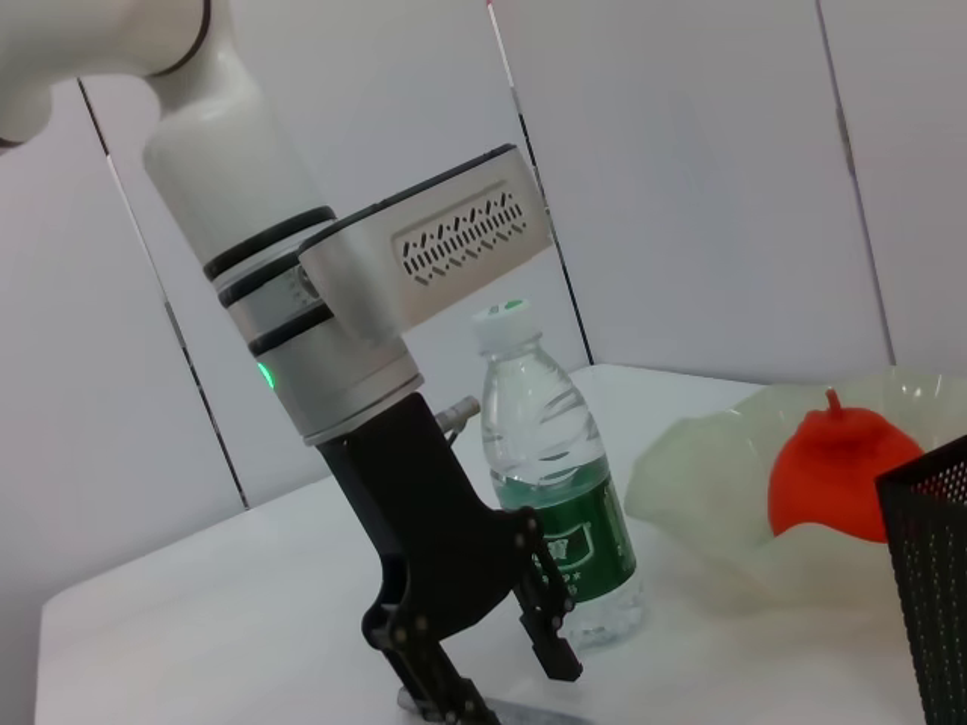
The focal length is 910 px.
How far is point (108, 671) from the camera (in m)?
0.62
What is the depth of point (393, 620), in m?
0.34
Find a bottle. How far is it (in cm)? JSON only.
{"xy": [552, 490], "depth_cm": 44.4}
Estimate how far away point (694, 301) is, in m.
0.84
